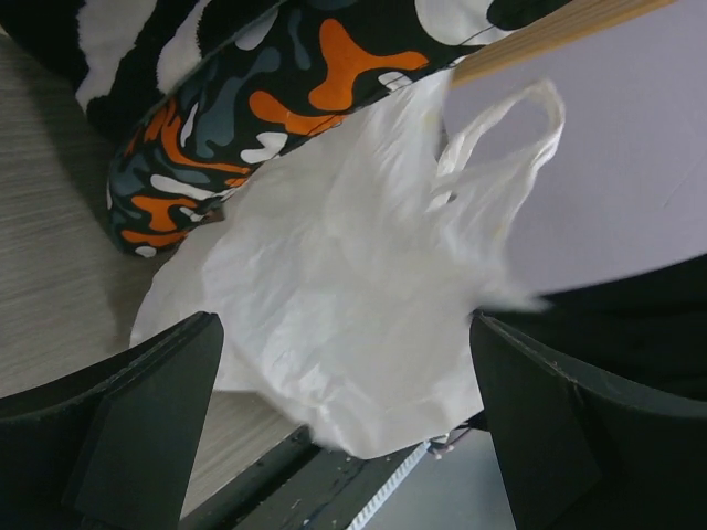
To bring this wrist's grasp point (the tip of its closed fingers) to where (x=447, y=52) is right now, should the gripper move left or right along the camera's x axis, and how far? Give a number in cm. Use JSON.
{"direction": "right", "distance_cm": 3.7}

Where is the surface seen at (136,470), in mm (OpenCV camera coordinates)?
(-46, 43, 90)

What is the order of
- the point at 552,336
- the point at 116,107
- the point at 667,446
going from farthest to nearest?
the point at 116,107 > the point at 552,336 > the point at 667,446

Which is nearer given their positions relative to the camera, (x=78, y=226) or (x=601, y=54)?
(x=78, y=226)

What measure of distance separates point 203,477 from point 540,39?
21.44 inches

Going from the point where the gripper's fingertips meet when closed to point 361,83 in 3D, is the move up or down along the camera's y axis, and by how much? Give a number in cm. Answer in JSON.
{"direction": "up", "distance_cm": 9.0}

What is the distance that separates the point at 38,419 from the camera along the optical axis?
61 millimetres

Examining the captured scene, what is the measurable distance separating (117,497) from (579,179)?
0.798 m

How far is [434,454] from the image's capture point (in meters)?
0.673

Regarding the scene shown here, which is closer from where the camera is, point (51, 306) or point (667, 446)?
point (667, 446)

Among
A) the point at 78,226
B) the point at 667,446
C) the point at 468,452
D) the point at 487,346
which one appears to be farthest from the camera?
the point at 468,452

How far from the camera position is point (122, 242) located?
13.49 inches

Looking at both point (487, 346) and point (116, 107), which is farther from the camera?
point (116, 107)

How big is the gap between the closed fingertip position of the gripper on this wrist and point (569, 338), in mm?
132

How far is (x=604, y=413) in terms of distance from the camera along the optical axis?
7.1 centimetres

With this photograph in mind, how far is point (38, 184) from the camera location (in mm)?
320

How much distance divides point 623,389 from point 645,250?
2.481 feet

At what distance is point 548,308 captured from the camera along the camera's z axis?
21.7cm

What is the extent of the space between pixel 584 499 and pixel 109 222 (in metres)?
0.359

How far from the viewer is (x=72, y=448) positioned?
0.069 m

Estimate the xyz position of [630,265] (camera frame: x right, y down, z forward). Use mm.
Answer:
(464, -3, 723)

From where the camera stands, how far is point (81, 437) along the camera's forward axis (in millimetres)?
71

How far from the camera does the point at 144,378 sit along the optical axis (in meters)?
0.092

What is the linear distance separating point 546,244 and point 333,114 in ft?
2.320

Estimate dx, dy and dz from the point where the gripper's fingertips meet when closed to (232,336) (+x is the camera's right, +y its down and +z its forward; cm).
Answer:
(-7.5, 2.6, 13.0)

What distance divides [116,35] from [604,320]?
31.5 centimetres

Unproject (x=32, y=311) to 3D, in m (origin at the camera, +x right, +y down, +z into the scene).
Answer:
(-0.234, 0.032, 0.311)
